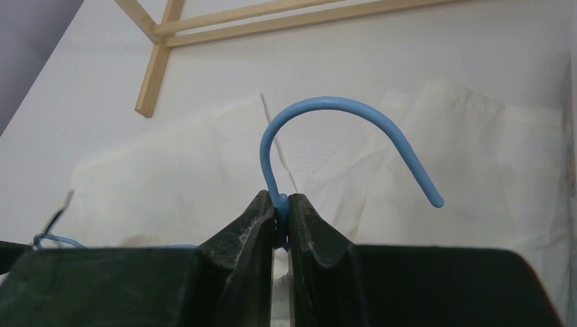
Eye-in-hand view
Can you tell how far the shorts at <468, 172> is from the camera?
approximately 309 mm
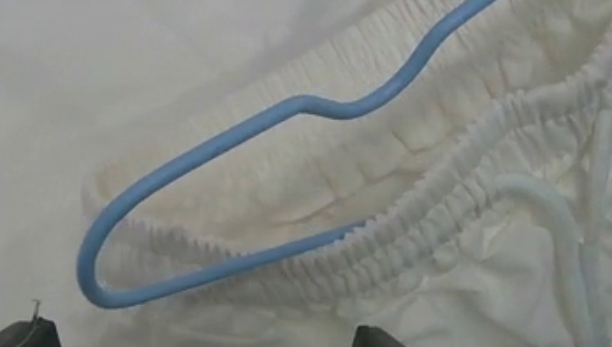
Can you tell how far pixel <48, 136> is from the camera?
approximately 277 mm
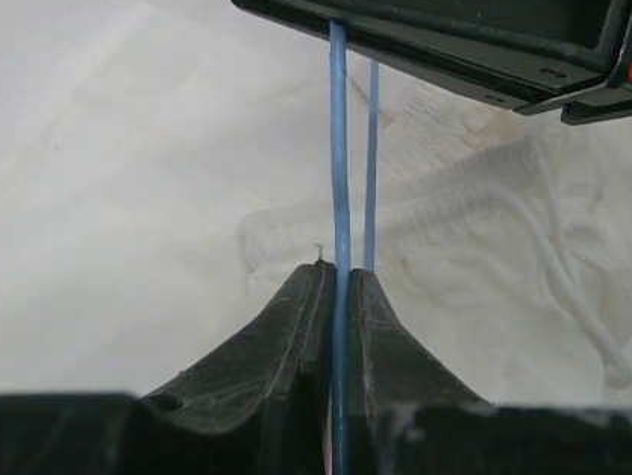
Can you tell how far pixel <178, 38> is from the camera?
approximately 415 mm
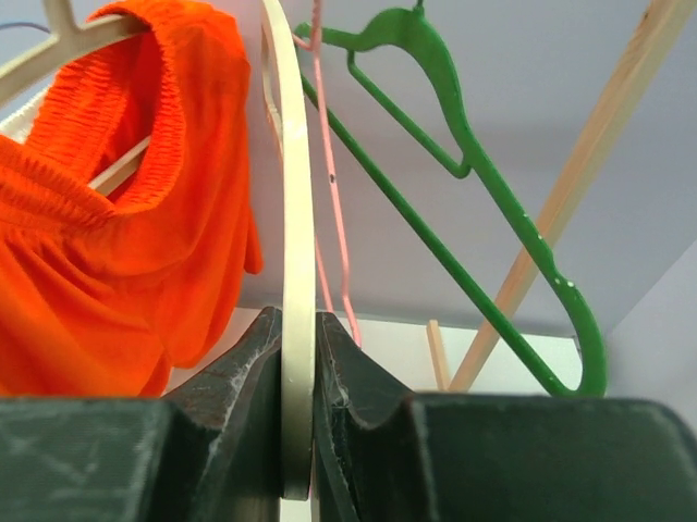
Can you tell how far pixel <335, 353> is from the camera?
approximately 101 mm
